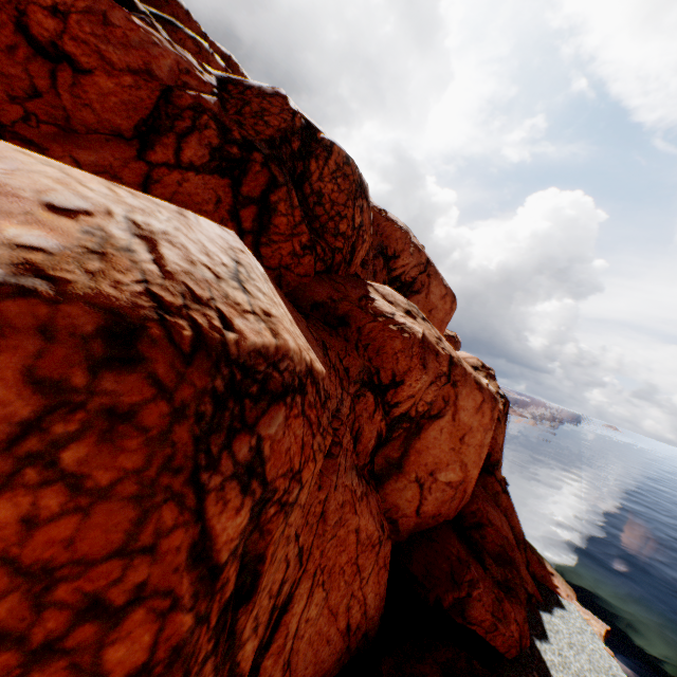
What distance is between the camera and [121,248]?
4.35 metres

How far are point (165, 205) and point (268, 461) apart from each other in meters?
4.90

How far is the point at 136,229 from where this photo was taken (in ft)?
16.2

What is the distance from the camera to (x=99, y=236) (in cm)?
428

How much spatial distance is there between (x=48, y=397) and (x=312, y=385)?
15.8ft

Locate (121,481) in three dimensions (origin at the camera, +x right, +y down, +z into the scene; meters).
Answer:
(-2.20, 1.45, 3.42)

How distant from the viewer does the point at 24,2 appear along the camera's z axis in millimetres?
8977

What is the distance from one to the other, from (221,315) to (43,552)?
305 centimetres

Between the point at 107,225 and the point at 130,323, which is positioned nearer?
the point at 130,323

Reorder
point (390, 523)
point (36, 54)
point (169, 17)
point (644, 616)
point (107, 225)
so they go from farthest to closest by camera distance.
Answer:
point (644, 616)
point (169, 17)
point (390, 523)
point (36, 54)
point (107, 225)

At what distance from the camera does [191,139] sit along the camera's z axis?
449 inches

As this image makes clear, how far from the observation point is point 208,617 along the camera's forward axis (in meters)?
4.29

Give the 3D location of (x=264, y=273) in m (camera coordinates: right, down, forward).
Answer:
(-1.84, -1.63, 8.48)

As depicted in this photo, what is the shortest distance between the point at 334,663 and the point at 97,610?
12209 mm

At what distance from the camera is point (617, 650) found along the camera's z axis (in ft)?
74.7

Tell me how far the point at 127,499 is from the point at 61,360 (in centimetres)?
153

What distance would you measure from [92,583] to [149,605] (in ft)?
2.12

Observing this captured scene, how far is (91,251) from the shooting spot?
395 centimetres

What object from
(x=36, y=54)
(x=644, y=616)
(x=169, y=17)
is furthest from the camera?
(x=644, y=616)

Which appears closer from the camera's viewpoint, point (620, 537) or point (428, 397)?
point (428, 397)

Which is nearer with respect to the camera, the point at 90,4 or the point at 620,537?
the point at 90,4

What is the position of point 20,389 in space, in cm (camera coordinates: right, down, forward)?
(-282, 46, 300)

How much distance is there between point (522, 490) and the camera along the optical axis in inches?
1946
